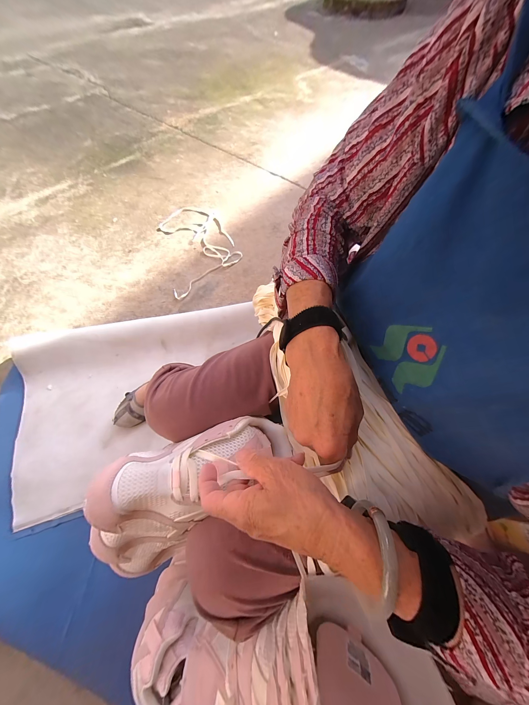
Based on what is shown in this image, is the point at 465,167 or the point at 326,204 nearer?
the point at 465,167

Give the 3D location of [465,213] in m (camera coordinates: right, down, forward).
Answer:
(0.132, -0.091, 0.154)

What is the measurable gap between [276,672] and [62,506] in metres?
0.643

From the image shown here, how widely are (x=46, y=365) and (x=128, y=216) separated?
2.863 ft

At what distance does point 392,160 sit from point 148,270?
40.69 inches

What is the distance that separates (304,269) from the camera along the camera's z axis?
23.3 centimetres

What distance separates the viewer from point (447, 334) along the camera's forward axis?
19.5 centimetres

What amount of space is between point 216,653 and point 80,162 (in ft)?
7.675

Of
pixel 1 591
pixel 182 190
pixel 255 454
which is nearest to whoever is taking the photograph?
pixel 255 454

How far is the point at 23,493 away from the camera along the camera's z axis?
1.946 feet

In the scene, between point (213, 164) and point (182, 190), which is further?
point (213, 164)

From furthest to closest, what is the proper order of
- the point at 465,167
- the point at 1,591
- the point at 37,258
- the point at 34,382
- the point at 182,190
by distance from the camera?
the point at 182,190
the point at 37,258
the point at 34,382
the point at 1,591
the point at 465,167

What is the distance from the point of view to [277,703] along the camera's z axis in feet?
0.653

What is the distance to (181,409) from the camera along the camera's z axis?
0.952 ft

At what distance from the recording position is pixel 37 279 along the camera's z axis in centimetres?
100.6

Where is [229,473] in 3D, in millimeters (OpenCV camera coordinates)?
(-36, 125, 241)

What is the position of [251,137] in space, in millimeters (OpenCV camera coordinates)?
(-92, -1547, 1678)

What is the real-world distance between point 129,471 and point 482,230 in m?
0.352

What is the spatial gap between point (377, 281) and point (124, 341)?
0.789m

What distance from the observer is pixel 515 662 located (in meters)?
0.128

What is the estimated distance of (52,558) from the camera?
54.1 cm

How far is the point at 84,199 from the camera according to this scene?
1312 mm

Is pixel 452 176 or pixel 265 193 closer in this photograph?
pixel 452 176
